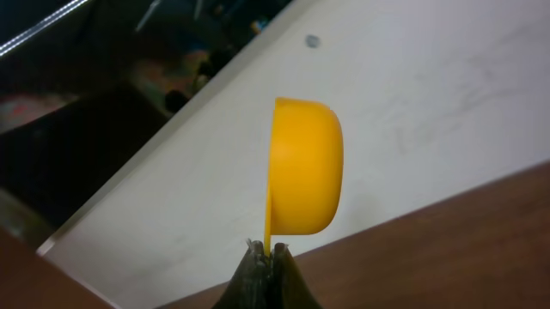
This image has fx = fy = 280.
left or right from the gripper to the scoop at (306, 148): Right.
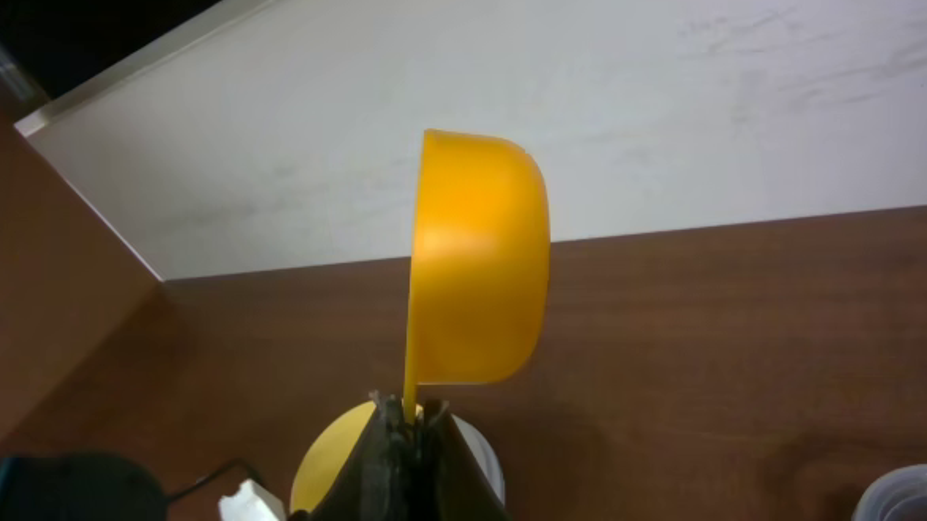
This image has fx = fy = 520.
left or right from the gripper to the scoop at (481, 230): Right.
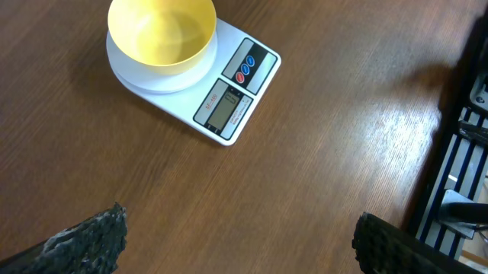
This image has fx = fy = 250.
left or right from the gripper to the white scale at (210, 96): Left.
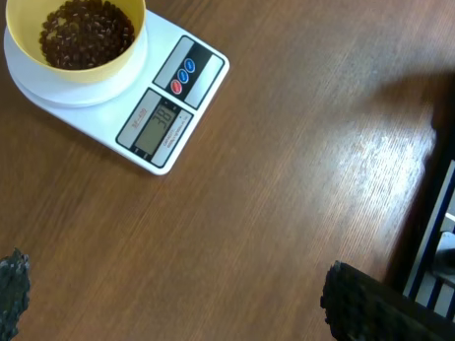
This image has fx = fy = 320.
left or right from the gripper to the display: Left.
